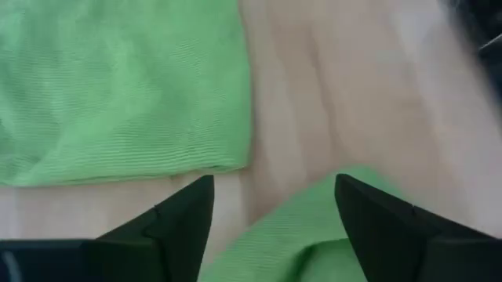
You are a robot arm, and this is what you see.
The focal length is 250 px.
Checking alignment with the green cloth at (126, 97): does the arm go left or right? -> Left
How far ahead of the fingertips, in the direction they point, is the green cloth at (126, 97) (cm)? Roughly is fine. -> 9 cm
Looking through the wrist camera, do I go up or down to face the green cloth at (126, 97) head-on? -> Up
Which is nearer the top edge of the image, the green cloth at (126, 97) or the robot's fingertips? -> The green cloth at (126, 97)
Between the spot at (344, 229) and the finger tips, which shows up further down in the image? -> The spot at (344, 229)
